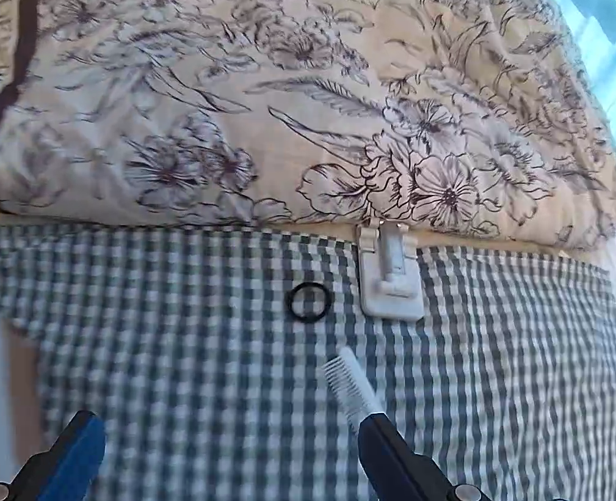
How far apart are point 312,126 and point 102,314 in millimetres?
250

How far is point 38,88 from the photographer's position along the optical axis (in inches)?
12.36

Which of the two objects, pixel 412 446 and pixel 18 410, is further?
pixel 412 446

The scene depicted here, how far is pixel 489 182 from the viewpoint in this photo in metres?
0.377

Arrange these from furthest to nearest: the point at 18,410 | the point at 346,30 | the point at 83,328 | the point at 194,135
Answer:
the point at 346,30 → the point at 194,135 → the point at 83,328 → the point at 18,410

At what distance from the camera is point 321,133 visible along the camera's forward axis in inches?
13.05

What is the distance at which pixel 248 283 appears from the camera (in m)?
0.332

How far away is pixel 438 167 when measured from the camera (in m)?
0.356

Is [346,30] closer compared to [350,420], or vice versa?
[350,420]

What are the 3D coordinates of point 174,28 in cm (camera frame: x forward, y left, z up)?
(38.0, 14.2, 27.7)

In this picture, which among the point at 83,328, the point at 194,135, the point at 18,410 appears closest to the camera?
the point at 18,410

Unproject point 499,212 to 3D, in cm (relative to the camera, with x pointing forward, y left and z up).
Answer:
(38.6, -21.7, 5.0)

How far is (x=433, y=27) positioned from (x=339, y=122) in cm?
24.8

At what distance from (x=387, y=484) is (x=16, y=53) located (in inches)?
22.60

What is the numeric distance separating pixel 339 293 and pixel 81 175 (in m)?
0.257

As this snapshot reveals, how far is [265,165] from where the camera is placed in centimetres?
32.4

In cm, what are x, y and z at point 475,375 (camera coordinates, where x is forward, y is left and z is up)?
(33.3, -17.1, -11.4)

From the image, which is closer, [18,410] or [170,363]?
[18,410]

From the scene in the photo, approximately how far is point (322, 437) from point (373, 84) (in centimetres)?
34.9

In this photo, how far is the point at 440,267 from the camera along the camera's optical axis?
0.382 metres

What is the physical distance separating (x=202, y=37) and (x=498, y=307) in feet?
1.460

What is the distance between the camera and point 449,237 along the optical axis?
0.394 metres

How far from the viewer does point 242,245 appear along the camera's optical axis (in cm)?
34.7
